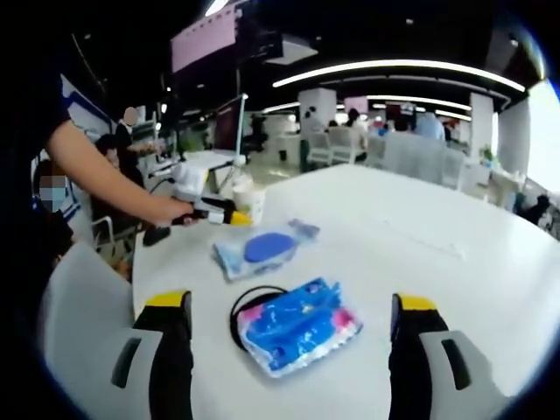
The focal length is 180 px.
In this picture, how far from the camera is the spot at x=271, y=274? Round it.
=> Approximately 0.3 m.
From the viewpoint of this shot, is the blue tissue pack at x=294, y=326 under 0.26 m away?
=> Yes.
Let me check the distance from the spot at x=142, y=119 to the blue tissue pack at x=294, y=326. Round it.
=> Approximately 4.9 m.
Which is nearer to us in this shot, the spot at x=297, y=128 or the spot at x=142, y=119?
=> The spot at x=142, y=119.
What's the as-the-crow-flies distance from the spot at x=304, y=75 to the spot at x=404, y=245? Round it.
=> Approximately 5.0 m.
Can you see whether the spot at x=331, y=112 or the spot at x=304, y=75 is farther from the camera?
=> The spot at x=331, y=112.
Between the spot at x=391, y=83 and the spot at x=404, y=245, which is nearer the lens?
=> The spot at x=404, y=245.
